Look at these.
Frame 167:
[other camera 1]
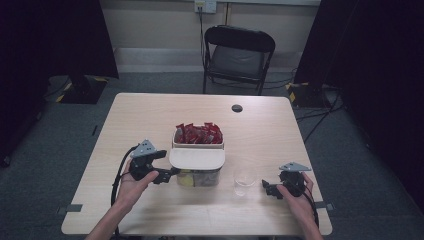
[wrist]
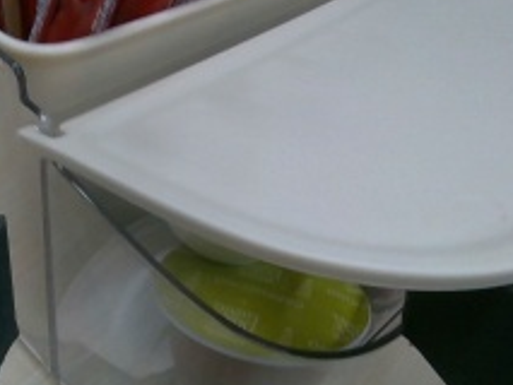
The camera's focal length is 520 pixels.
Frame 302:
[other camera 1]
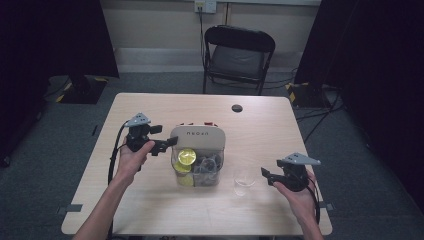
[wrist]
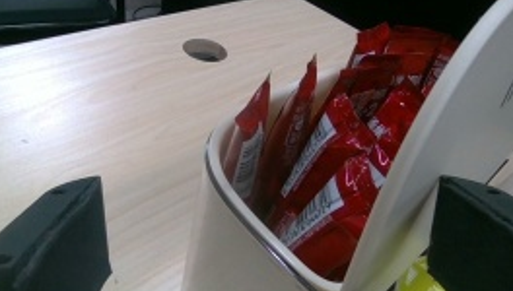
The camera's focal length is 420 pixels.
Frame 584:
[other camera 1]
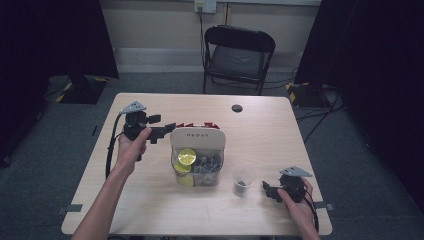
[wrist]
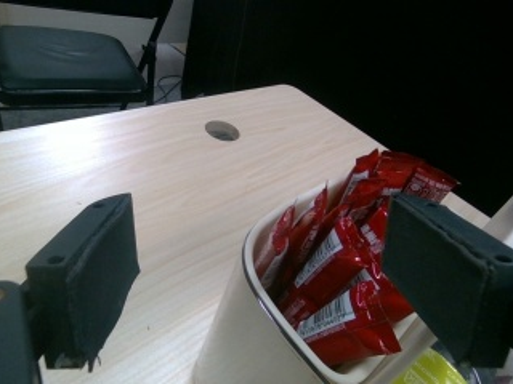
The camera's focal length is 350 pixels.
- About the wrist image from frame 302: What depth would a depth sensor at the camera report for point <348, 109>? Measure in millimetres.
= 144
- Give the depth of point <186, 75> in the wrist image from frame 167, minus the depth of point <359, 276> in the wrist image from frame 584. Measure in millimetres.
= -34
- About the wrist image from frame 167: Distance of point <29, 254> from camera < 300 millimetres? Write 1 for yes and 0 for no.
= 1
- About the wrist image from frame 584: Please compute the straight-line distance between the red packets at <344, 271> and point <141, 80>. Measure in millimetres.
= 1005
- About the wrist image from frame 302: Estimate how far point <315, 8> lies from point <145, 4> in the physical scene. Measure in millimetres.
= 1311
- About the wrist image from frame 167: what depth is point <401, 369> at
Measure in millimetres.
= 238
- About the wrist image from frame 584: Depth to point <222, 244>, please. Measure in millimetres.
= 331
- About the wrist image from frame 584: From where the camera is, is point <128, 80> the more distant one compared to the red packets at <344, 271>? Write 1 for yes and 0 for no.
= 1
